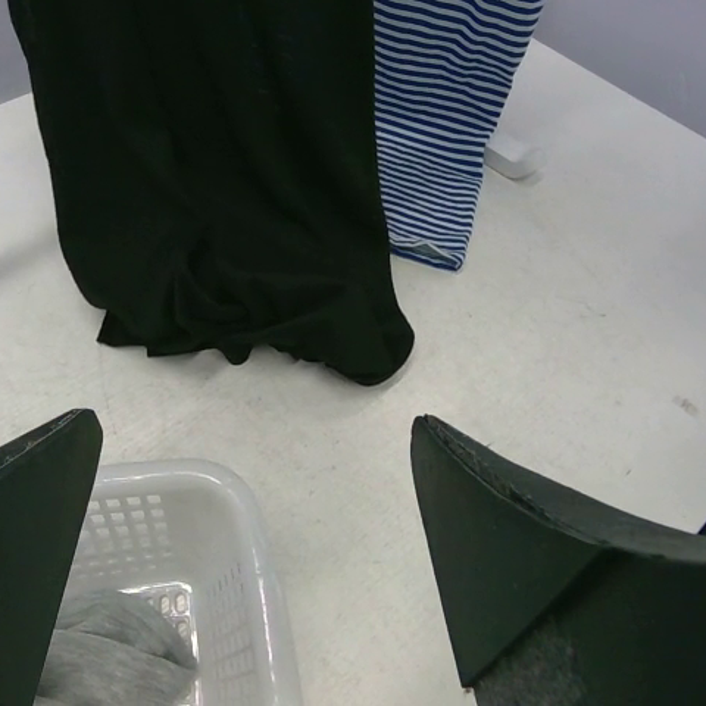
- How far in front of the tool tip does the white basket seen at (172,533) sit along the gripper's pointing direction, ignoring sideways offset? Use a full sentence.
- Projected onto the approach axis, the distance from the fingertips to the white basket seen at (172,533) comes to 4.5cm.
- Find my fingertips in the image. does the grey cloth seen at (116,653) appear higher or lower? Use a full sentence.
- The grey cloth seen at (116,653) is lower in the image.
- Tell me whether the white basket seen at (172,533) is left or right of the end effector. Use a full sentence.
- Horizontally, the white basket seen at (172,533) is offset from the gripper to the left.
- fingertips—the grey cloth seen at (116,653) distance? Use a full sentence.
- The distance separating the grey cloth seen at (116,653) from the fingertips is 23.4cm.
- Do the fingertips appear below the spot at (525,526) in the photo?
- No.
